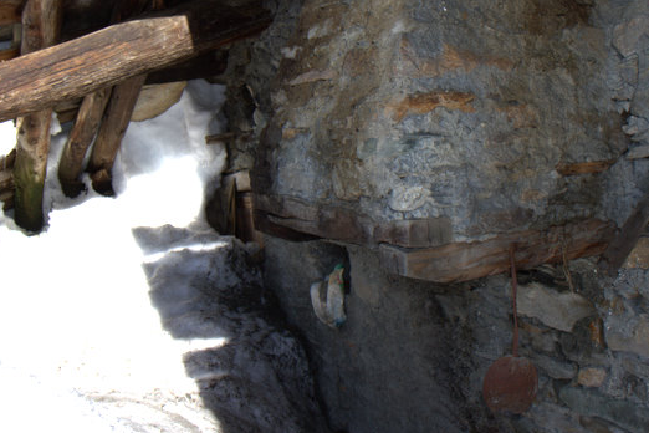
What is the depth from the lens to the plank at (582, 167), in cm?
288.0
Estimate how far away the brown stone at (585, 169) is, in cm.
288.0
